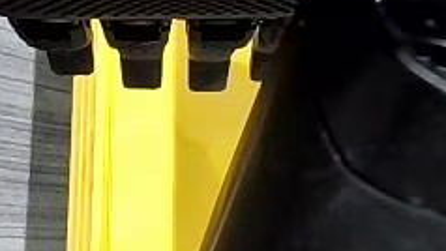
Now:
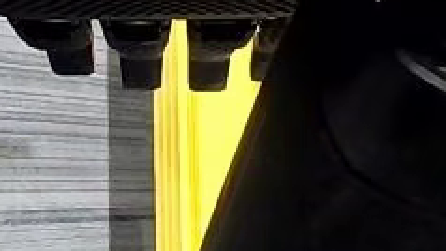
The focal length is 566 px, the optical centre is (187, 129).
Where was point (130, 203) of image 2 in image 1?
out of view
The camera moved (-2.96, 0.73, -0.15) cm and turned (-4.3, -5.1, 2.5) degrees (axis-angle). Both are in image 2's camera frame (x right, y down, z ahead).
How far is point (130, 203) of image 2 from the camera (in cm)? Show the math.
Match in image 1: out of view, so can't triangulate
Depth by eye ≈ 67.7 cm
